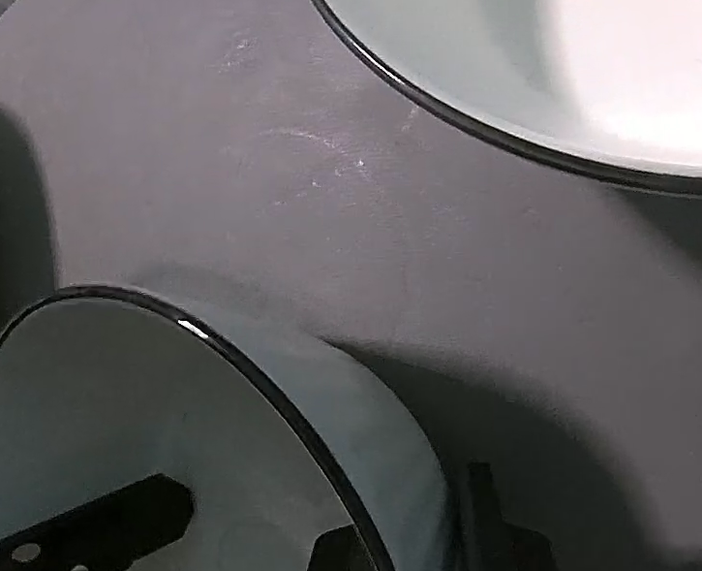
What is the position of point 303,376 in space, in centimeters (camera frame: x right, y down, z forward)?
(-0.8, 1.4, 9.4)

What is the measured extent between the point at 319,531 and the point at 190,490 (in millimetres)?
36

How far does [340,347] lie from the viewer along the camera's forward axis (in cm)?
13.8

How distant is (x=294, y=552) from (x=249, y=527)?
14 millimetres

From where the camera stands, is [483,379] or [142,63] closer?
[483,379]

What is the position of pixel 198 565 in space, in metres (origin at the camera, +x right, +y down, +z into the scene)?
(-0.042, 0.073, 0.143)

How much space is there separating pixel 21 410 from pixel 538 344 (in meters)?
0.113

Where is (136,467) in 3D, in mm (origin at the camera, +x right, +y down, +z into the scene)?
(-56, 45, 142)

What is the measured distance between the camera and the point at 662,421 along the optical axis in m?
0.106

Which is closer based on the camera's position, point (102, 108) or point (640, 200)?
point (640, 200)

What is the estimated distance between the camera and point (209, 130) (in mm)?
154

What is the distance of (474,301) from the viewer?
124 mm

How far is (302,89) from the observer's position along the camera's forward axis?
141mm

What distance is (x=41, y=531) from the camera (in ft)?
0.354

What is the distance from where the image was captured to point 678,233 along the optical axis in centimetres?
10.4

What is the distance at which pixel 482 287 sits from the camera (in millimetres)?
123

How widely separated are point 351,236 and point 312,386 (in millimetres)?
51

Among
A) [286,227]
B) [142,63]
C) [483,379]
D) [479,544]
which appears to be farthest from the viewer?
[142,63]

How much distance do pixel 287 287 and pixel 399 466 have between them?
6.0cm

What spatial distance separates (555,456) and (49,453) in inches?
4.53

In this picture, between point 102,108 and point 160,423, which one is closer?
point 160,423

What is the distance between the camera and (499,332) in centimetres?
12.1

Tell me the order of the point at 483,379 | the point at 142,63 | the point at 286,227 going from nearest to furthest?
the point at 483,379 → the point at 286,227 → the point at 142,63
